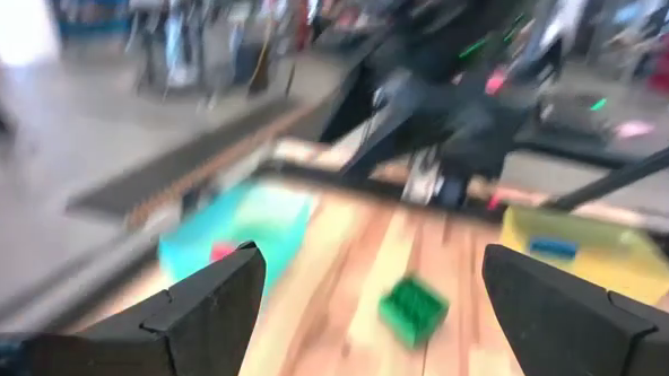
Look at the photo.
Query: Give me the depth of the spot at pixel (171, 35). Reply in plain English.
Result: The depth of the spot at pixel (171, 35) is 3784 millimetres.
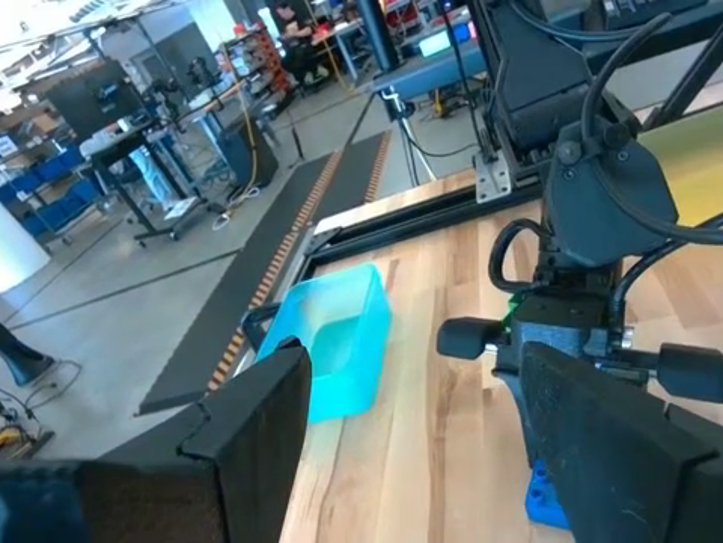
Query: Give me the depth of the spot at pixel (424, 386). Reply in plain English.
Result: The depth of the spot at pixel (424, 386) is 480 millimetres.
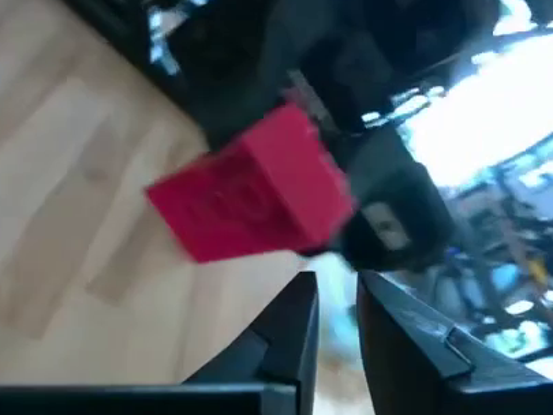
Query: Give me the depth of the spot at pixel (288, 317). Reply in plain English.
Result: The depth of the spot at pixel (288, 317) is 79 millimetres.
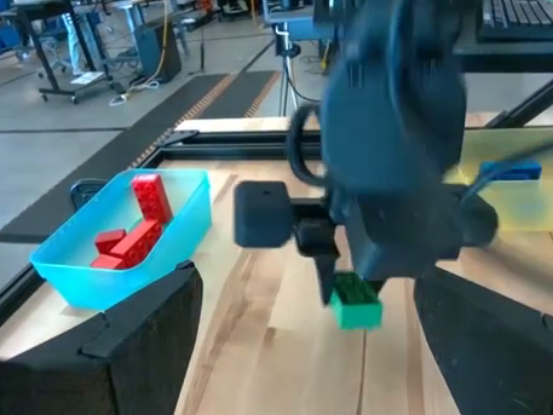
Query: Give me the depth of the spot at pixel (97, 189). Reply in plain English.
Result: The depth of the spot at pixel (97, 189) is 542 millimetres.
